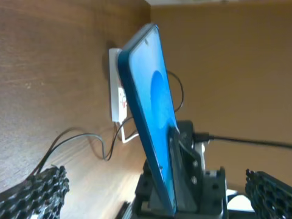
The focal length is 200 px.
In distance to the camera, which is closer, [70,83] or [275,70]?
[70,83]

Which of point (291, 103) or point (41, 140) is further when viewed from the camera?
point (291, 103)

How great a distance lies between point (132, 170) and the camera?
0.80 metres

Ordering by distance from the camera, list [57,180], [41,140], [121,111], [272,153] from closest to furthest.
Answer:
[57,180]
[41,140]
[121,111]
[272,153]

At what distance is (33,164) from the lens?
0.33 m

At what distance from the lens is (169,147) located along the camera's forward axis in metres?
0.17

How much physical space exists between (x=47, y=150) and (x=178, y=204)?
26.6cm

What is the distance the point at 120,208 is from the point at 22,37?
613 mm

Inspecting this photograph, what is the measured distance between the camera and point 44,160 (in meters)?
0.35

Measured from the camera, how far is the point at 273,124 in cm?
80.0

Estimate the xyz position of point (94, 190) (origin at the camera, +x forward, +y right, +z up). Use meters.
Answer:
(0.517, -0.133, -0.208)

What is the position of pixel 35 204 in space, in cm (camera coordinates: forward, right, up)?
(7.4, -4.0, -3.5)

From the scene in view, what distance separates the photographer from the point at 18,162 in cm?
30.4

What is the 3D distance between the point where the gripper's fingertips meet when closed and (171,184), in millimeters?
87

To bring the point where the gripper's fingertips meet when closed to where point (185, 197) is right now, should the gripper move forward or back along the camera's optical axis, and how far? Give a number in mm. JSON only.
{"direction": "forward", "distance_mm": 86}

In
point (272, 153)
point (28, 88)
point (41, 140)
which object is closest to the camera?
point (28, 88)

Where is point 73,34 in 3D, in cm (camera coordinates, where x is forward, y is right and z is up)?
(39.7, -14.1, 14.7)

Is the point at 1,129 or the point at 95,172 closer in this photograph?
the point at 1,129

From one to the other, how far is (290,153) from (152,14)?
857mm

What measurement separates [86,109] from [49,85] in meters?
0.12

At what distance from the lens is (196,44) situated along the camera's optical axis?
0.84 metres

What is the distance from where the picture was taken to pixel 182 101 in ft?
3.00

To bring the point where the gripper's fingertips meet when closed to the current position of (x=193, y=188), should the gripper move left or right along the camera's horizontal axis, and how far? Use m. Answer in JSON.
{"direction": "right", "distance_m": 0.039}

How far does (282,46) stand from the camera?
0.73m

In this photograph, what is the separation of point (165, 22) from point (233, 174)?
774mm

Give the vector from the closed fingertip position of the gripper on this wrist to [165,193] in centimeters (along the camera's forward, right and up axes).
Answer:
(6.4, 1.0, -3.4)

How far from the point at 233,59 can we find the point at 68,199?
2.499 ft
